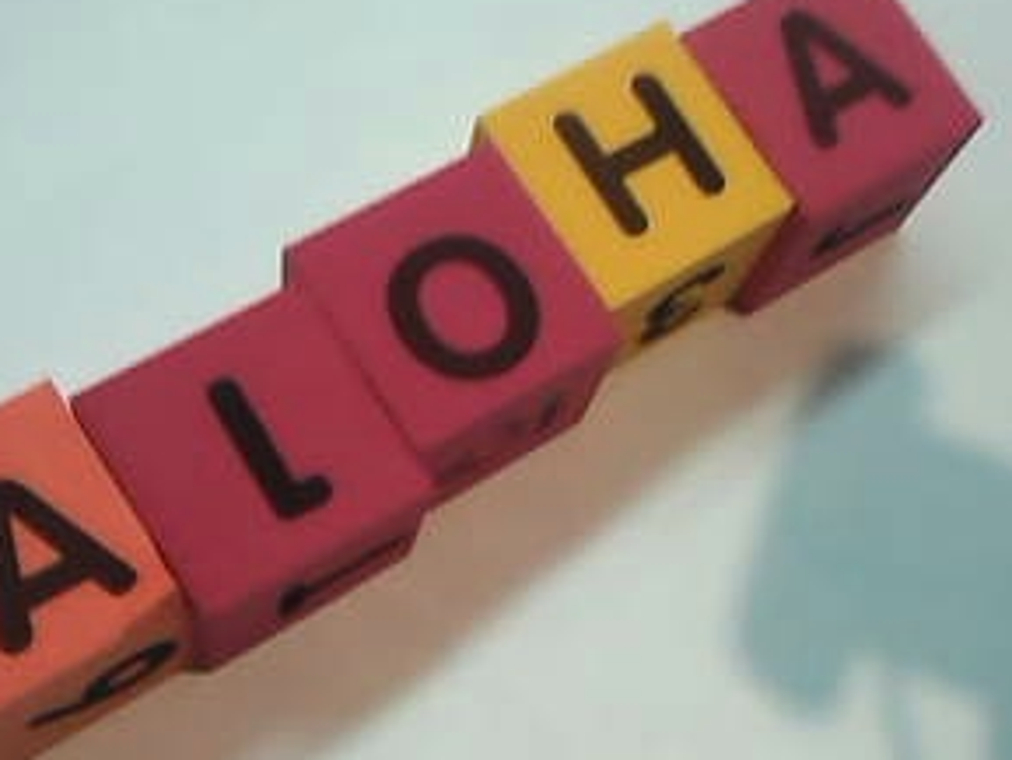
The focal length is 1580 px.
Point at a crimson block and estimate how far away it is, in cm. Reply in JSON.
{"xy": [260, 464], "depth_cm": 30.1}
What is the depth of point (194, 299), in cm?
36.2
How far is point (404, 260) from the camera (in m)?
0.316
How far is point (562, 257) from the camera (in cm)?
32.2
